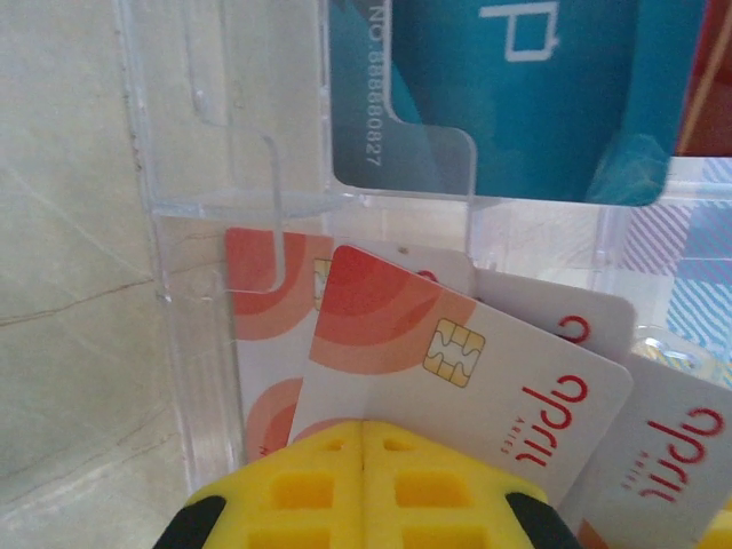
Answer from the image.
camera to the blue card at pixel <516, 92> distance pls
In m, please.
I'd say 0.08 m.
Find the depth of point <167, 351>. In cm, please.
I'd say 10 cm.
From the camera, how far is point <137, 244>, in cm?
Depth: 9 cm.
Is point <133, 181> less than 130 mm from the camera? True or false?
true
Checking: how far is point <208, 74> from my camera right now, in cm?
Somewhere near 9 cm.
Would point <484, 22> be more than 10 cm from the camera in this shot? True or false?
false
